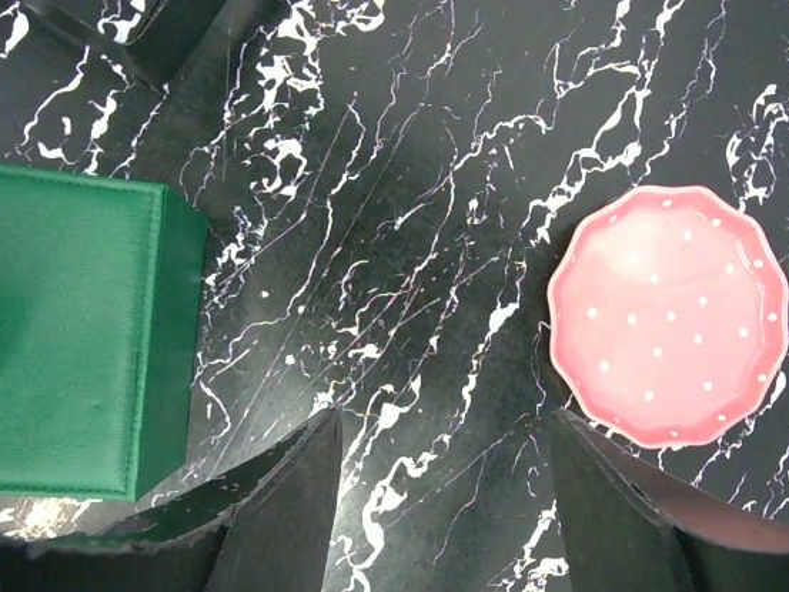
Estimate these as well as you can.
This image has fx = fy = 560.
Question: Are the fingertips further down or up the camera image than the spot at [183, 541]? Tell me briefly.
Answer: The fingertips are further up in the camera image.

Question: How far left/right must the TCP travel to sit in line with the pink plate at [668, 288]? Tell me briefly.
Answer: Approximately 17.0 cm right.

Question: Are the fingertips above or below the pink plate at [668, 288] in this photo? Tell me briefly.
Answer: In the photo, the fingertips are below the pink plate at [668, 288].

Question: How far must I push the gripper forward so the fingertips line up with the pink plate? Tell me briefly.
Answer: About 22.9 cm, forward only.

